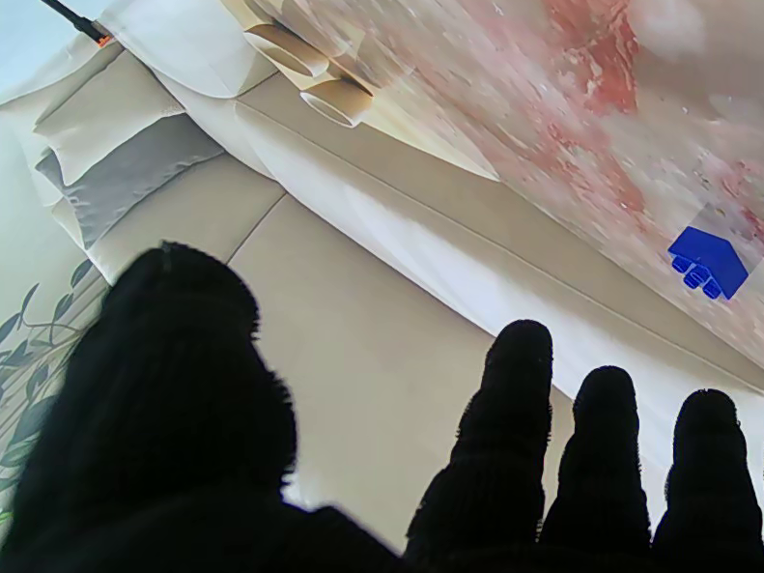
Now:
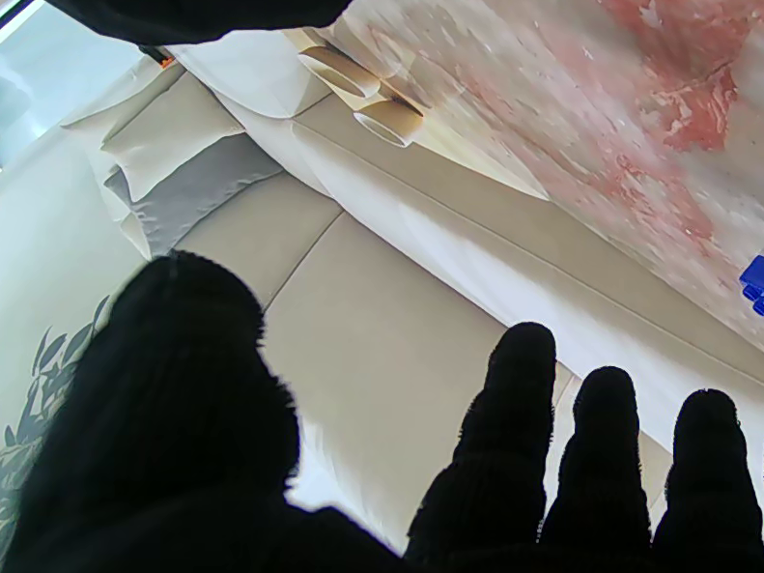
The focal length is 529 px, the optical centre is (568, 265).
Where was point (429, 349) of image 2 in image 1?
[374, 334]
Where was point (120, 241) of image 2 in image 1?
[50, 226]
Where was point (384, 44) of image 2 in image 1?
[326, 20]
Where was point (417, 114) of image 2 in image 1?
[367, 94]
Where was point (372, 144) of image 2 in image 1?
[319, 125]
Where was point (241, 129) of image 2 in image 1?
[181, 110]
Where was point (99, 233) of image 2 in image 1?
[27, 218]
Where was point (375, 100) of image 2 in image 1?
[323, 80]
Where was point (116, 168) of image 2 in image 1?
[48, 151]
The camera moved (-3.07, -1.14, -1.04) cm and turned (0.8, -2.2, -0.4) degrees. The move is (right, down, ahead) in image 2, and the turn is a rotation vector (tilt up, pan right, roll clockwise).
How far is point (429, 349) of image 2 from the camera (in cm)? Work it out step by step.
Match in image 1: (374, 334)
Lens distortion: small
Without the rotation = (374, 334) rotated by (-0.8, 2.2, 0.4) degrees = (396, 339)
Parallax in x = 396 - 429 = -33 px
Pixels from centre = 396 - 568 = -172 px
Depth = (focal length × move right - pixels from centre × move ahead) / parallax = (529 × (-3.07) - (-172) × (-1.04)) / (-33) = (-1624.03 - 178.88) / (-33) = -1802.91 / (-33) = 54.6 cm
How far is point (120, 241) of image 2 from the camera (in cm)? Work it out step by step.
Match in image 1: (50, 226)
Lens distortion: too large to triangulate
Depth by eye ≈ 70.5 cm
